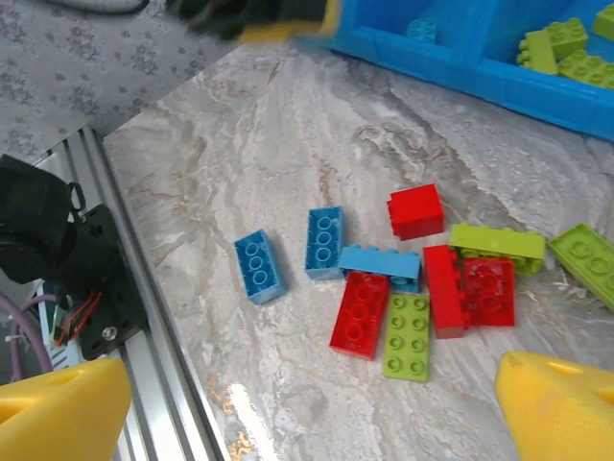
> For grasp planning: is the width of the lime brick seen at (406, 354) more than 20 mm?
yes
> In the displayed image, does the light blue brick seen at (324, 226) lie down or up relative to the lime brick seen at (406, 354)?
up
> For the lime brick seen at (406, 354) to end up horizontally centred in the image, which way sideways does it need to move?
left
